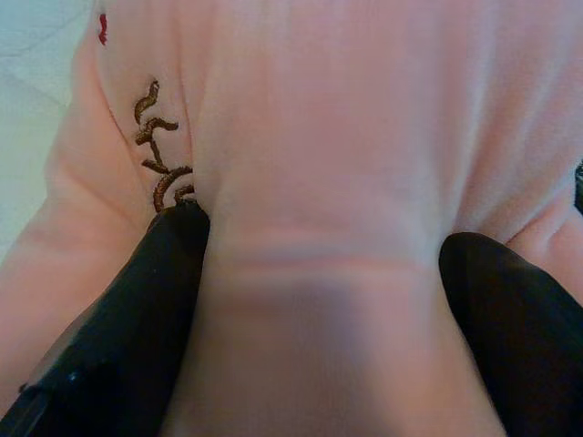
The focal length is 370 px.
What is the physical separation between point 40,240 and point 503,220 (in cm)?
11.4

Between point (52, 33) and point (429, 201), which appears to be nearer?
point (429, 201)

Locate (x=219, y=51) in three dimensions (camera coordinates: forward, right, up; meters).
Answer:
(0.071, -0.015, 0.033)

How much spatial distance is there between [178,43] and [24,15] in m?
0.163

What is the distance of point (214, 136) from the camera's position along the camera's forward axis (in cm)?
7.7

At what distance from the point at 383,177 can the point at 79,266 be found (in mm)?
76

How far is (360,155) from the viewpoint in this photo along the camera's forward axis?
0.226 ft

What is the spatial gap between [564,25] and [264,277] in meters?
0.072

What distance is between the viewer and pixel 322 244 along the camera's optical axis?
69 mm

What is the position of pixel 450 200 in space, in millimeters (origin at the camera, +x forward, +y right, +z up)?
(80, 34, 4)

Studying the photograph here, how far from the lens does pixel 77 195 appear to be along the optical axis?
0.097 metres

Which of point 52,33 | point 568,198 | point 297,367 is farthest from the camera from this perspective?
point 52,33

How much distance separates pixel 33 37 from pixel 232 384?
197 millimetres

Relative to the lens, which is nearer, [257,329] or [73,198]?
[257,329]

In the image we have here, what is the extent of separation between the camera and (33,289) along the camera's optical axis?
0.086m

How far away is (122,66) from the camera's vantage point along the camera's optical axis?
0.290ft

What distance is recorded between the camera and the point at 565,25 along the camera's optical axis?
0.067m

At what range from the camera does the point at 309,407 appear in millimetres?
63

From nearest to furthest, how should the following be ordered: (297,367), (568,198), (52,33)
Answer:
1. (297,367)
2. (568,198)
3. (52,33)

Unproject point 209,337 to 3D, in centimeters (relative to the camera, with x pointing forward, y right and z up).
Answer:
(7.3, -1.7, -2.4)

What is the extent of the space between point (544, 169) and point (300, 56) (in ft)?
0.192

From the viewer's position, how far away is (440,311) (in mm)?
74
